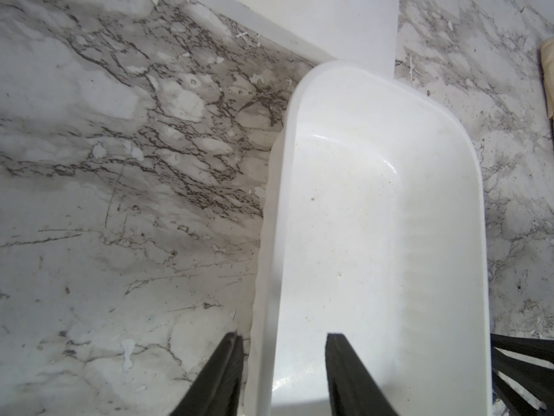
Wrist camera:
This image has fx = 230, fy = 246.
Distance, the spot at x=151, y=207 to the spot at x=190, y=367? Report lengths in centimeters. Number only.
9.7

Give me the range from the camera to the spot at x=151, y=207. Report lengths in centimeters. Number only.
14.9

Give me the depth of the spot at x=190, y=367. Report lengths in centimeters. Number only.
14.5

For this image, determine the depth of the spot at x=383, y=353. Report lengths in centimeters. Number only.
19.9

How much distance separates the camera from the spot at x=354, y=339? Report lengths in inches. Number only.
7.4

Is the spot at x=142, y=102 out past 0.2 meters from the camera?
no

